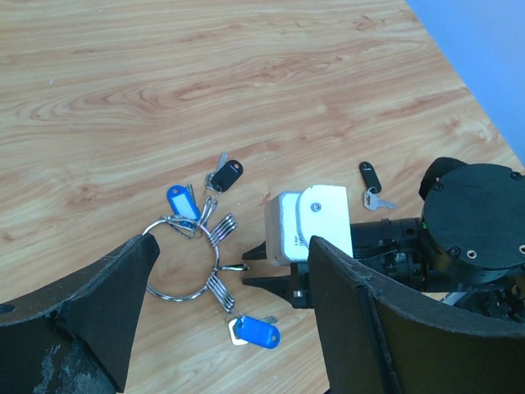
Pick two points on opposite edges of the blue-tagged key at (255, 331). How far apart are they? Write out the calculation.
Physical size: about 4.9 cm
Edges: (235, 324), (280, 340)
Size in the image = sqrt((280 - 235)^2 + (340 - 324)^2) = 48 px
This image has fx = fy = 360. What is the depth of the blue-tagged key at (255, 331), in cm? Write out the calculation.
Distance from the camera = focal length * physical size / size in the image = 360 * 4.9 / 48 = 36.8 cm
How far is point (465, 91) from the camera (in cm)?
64.5
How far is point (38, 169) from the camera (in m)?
0.337
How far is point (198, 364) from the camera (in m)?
0.320
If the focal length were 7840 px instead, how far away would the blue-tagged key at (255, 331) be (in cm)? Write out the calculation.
Distance from the camera = focal length * physical size / size in the image = 7840 * 4.9 / 48 = 800.3 cm
